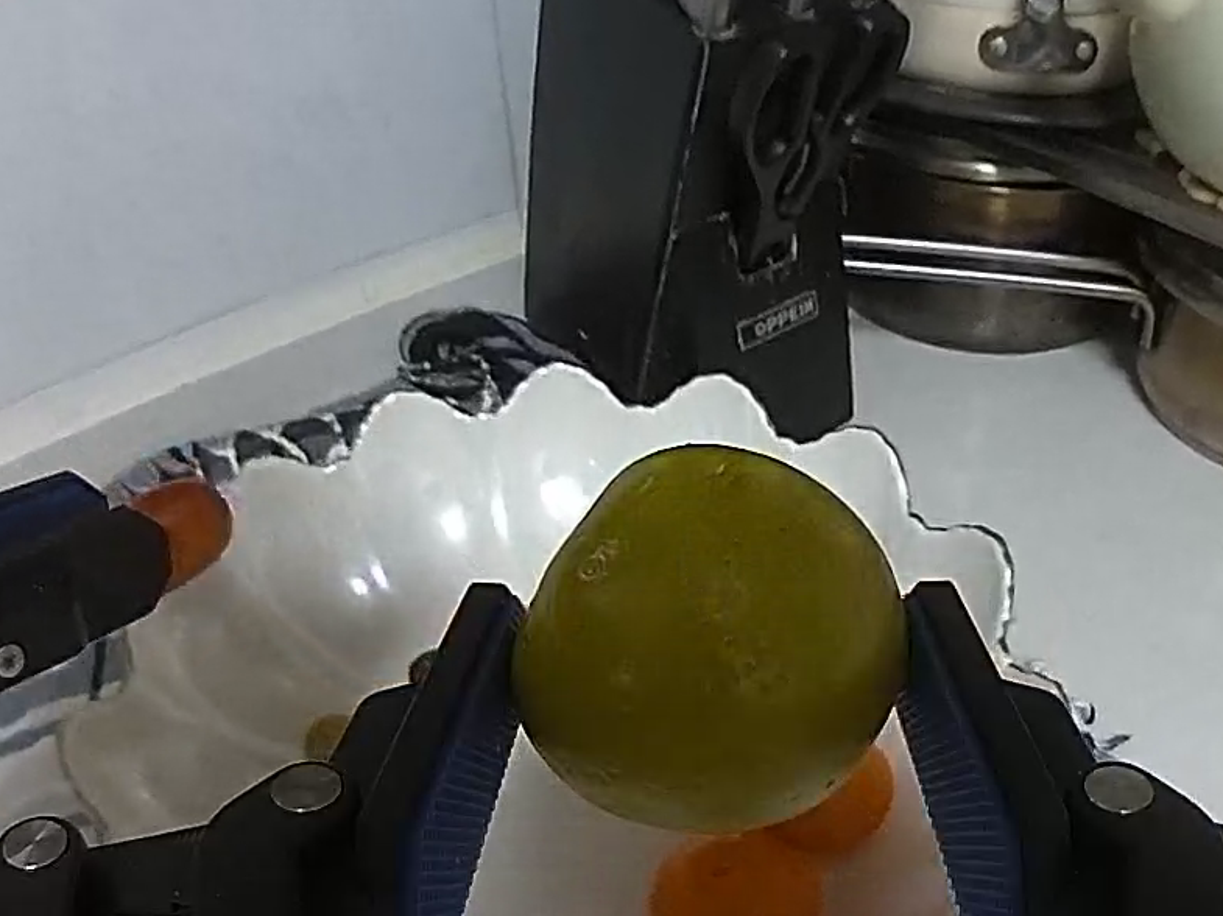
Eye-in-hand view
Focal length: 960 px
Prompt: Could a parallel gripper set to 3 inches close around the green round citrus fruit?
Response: Yep.

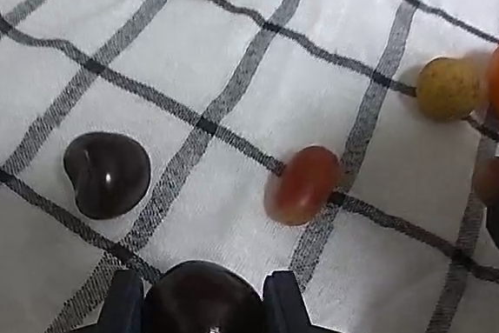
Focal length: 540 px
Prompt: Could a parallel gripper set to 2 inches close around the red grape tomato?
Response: Yep.

